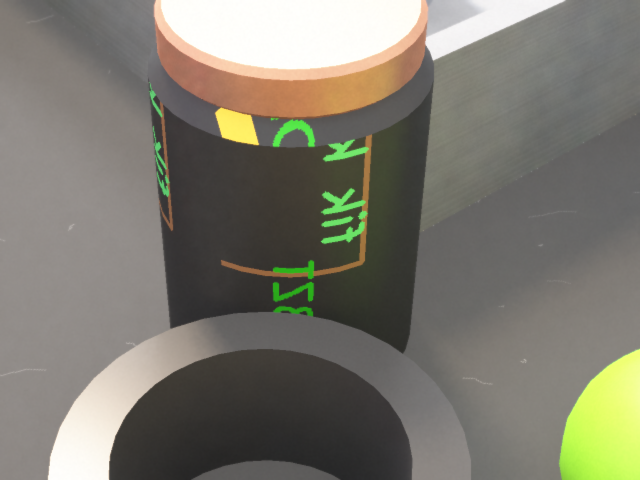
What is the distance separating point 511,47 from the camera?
1.367ft

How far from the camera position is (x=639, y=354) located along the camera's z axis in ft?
1.04

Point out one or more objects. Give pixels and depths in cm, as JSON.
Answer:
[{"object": "jar", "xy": [292, 157], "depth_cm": 30.3}]

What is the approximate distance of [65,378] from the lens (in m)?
0.38

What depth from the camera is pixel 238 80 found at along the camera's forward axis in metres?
0.29

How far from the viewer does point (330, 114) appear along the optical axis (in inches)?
11.83

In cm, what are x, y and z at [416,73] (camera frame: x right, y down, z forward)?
(2.6, -4.5, 32.0)

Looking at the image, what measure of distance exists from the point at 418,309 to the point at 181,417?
0.11 metres

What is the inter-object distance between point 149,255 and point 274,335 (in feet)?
0.36

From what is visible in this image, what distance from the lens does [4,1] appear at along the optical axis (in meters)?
0.56

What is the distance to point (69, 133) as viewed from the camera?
19.07 inches

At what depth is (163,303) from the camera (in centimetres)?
40.9

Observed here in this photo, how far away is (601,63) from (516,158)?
1.99 inches

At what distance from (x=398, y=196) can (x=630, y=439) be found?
0.09 m

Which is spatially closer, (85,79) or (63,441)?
(63,441)

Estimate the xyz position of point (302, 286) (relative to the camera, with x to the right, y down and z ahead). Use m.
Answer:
(-0.005, 0.013, 0.332)

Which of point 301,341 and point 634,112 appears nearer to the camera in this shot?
point 301,341

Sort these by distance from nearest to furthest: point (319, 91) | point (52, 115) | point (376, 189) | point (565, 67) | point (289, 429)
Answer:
point (319, 91) < point (376, 189) < point (289, 429) < point (565, 67) < point (52, 115)
